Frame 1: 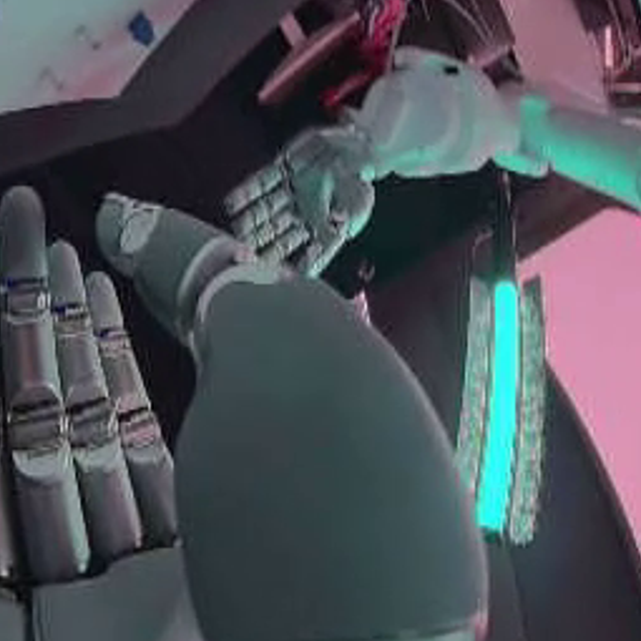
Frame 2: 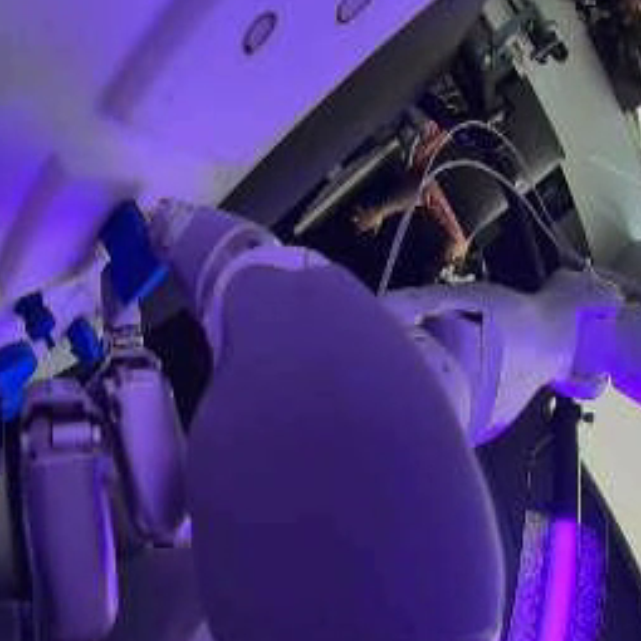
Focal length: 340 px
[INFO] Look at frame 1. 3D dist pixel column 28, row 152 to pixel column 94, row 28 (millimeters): 157
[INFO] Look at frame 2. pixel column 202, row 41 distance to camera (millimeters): 76
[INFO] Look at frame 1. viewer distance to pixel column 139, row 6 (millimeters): 225
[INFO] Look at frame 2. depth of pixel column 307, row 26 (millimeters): 110
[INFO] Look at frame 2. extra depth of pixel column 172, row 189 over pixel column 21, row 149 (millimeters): 79
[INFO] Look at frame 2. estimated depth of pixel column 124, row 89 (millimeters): 71
